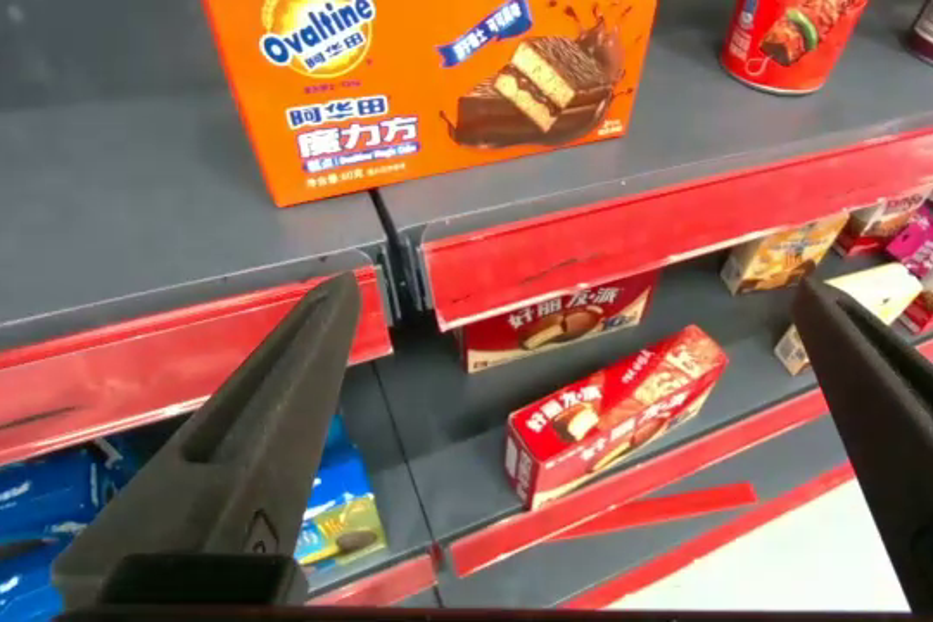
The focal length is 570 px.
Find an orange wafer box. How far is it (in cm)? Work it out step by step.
Pixel: (429, 87)
Opposite edges: (237, 103), (633, 103)
Apparent size = 633 - 237 = 396 px
Physical size ≈ 17.5 cm
Depth = focal length × physical size / apparent size = 570 × 17.5 / 396 = 25.2 cm
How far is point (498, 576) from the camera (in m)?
0.80
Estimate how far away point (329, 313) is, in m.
0.11
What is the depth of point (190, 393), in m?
0.22
